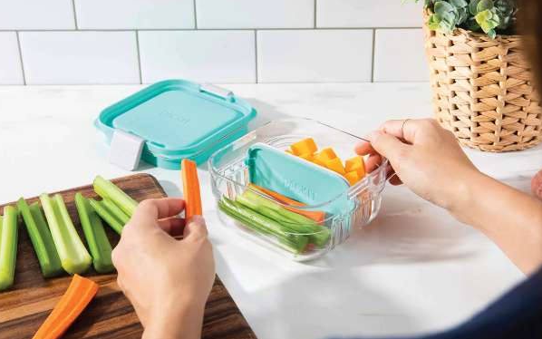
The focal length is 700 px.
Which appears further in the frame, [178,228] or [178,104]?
[178,104]

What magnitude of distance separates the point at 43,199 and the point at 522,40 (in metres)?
0.68

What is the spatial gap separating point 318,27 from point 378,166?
16.5 inches

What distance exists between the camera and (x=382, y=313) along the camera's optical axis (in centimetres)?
72

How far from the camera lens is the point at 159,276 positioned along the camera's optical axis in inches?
25.9

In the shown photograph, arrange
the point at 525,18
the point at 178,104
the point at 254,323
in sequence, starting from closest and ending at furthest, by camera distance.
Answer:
the point at 525,18 → the point at 254,323 → the point at 178,104

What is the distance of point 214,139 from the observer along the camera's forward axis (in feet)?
3.30

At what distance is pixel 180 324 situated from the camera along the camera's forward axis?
0.62 meters

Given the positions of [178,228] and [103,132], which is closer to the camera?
[178,228]

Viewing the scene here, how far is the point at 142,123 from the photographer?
106cm

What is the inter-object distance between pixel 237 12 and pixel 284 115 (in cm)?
20

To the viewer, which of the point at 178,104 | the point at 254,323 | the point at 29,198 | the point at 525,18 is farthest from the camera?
the point at 178,104

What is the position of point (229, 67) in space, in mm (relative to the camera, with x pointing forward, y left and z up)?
(1245, 74, 182)

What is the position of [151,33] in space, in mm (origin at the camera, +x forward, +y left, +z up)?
(1216, 208, 238)

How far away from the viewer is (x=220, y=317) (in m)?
0.70

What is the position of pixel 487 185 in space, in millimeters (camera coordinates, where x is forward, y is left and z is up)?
(787, -245, -18)

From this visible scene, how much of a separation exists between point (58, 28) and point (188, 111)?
1.03ft

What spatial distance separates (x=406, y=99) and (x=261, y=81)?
261mm

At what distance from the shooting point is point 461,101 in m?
0.97

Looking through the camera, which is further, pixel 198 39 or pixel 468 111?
pixel 198 39

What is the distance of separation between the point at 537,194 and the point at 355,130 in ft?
1.01

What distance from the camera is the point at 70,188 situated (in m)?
0.96

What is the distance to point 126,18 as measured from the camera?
1205 mm
